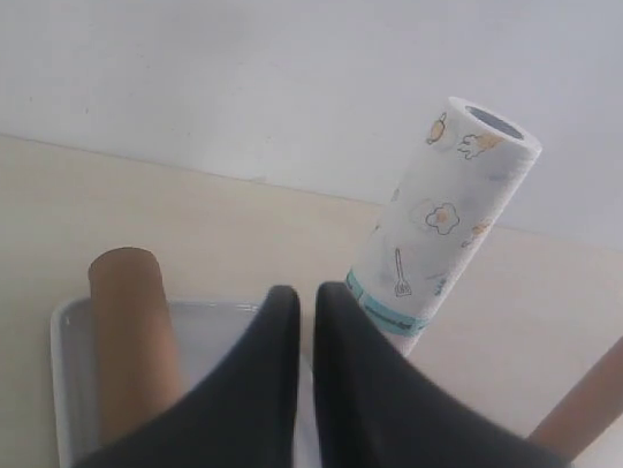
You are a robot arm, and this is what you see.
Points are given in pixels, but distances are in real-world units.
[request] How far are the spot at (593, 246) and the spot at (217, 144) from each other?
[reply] 76.9 cm
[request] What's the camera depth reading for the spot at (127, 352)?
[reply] 36.4 cm
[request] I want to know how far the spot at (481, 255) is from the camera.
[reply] 83.5 cm
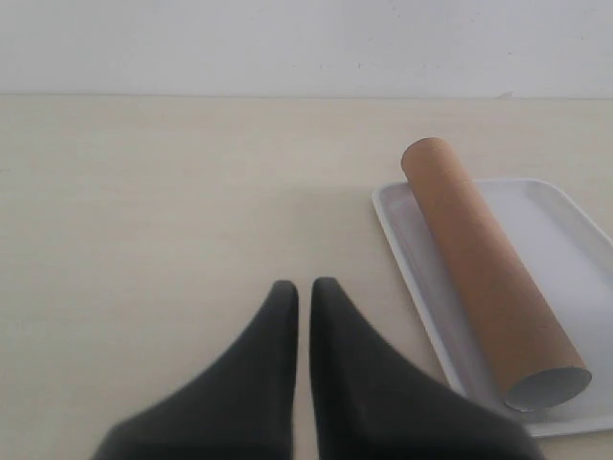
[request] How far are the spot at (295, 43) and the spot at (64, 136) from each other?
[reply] 30.5 cm
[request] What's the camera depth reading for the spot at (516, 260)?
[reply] 32.8 cm
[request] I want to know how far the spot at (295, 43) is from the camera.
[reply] 62.0 cm
